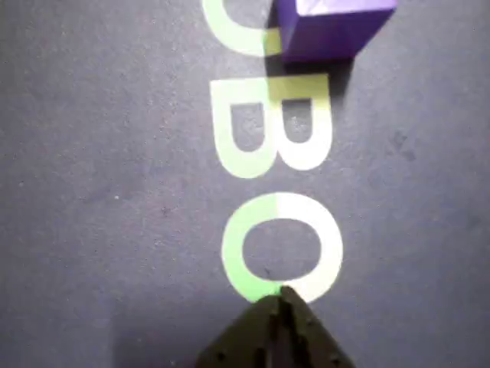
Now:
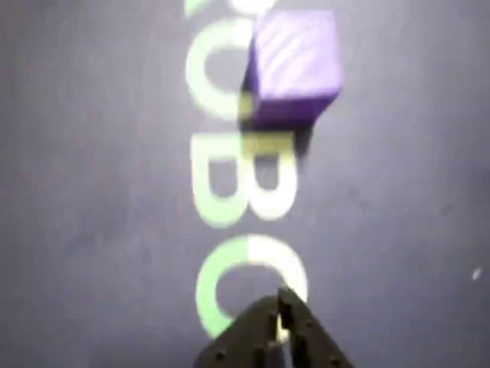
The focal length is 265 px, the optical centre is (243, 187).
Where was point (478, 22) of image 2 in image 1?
out of view
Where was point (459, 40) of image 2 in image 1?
out of view
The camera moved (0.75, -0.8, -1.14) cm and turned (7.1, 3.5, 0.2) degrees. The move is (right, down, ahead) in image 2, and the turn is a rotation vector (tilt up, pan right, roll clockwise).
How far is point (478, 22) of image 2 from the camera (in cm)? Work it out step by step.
In image 1: out of view, so can't triangulate
Depth by eye ≈ 13.1 cm
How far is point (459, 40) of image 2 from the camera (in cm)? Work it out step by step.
In image 1: out of view, so can't triangulate
Depth by eye ≈ 12.9 cm
